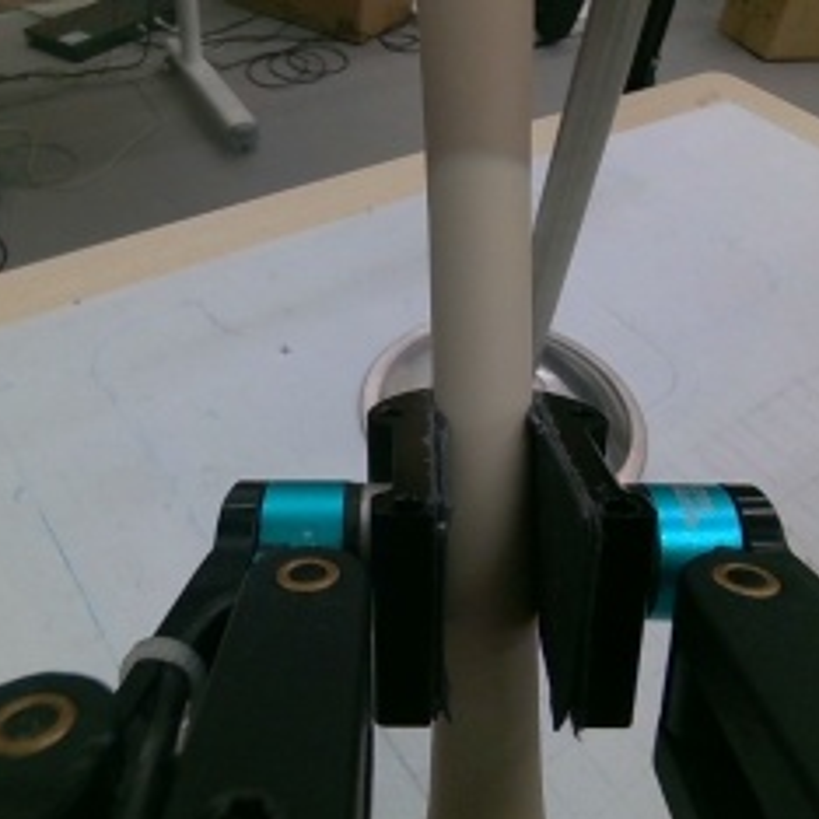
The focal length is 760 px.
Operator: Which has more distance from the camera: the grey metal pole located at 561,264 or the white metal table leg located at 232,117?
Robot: That's the white metal table leg.
